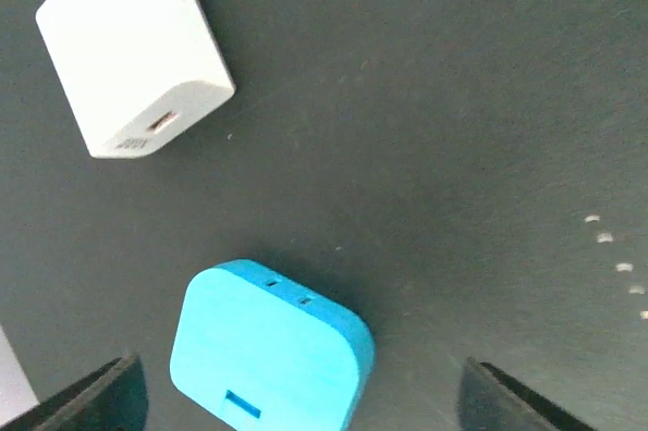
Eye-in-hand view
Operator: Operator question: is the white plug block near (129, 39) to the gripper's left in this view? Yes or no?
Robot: Yes.
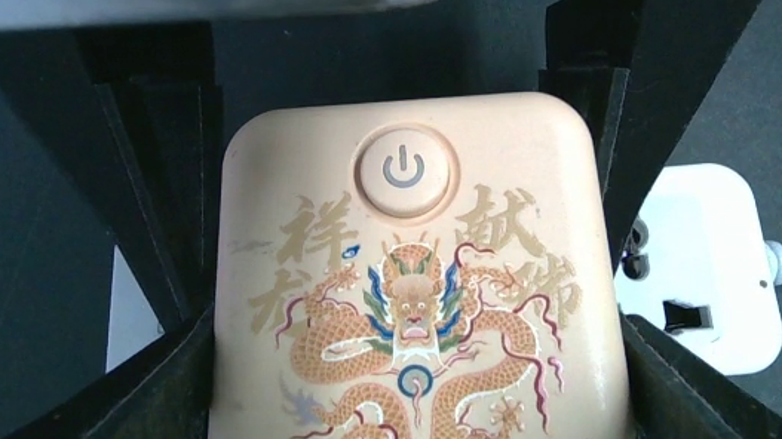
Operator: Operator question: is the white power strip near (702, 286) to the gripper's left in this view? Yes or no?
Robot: No.
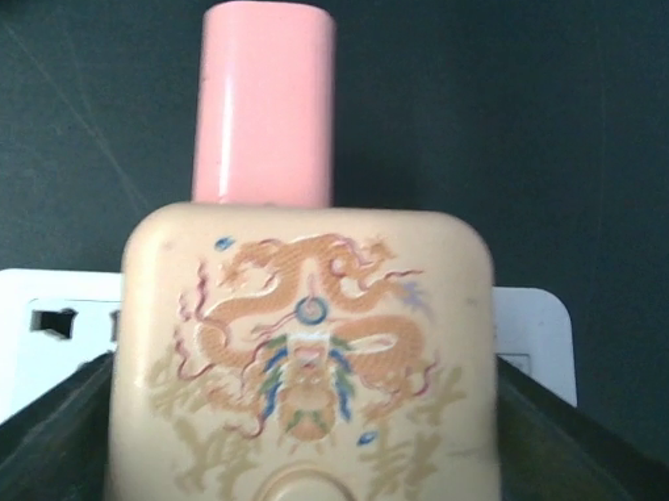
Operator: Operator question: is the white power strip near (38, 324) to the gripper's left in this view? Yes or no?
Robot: Yes.
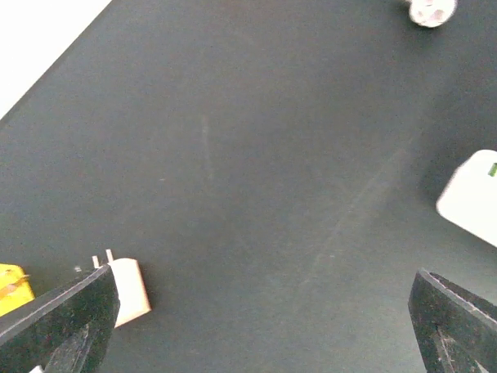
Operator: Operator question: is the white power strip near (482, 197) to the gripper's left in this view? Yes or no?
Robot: No.
